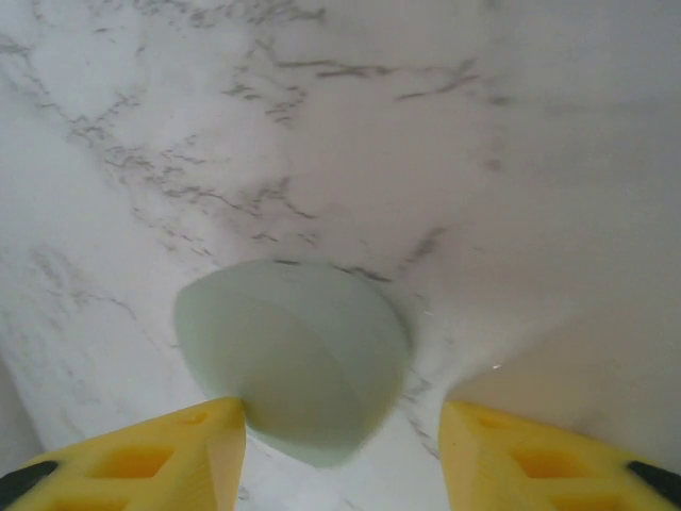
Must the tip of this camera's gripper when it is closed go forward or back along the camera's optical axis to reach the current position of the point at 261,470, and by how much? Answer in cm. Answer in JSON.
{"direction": "forward", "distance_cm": 6.7}

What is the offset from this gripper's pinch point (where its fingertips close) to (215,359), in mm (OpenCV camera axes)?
(-28, -13, 1)

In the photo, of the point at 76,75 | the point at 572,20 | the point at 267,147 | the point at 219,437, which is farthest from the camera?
the point at 76,75

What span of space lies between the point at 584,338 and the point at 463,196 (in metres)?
0.031

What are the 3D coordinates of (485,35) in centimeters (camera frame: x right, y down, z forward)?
(2.2, -3.3, 6.2)

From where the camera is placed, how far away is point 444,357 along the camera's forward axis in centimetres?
8.8

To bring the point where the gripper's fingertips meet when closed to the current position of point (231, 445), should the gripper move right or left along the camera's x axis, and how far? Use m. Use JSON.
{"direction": "left", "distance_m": 0.022}

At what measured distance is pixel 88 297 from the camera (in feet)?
0.714

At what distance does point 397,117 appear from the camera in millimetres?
76

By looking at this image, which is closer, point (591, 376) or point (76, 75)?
point (591, 376)

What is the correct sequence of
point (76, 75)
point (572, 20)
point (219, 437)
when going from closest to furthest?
point (572, 20) < point (219, 437) < point (76, 75)

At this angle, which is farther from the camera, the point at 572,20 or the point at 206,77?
the point at 206,77

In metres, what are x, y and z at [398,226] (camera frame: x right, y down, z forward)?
(0.011, -0.006, 0.084)

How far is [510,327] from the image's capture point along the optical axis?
0.250ft

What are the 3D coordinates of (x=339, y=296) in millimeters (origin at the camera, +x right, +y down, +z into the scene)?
(0, 8, 87)

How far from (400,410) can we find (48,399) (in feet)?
1.389

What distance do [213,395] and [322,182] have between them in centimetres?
5.7

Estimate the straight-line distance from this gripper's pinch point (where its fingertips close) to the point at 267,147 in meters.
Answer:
0.065

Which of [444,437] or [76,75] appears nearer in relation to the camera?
[444,437]

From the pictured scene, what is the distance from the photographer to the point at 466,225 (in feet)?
0.245

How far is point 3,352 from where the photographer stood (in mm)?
469

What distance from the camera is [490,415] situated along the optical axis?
0.264 feet

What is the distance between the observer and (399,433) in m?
0.104

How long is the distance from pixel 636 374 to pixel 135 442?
0.082 m

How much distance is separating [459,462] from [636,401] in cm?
3.2

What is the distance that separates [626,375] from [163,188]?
5.12 inches

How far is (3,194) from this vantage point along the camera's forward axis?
0.252 m
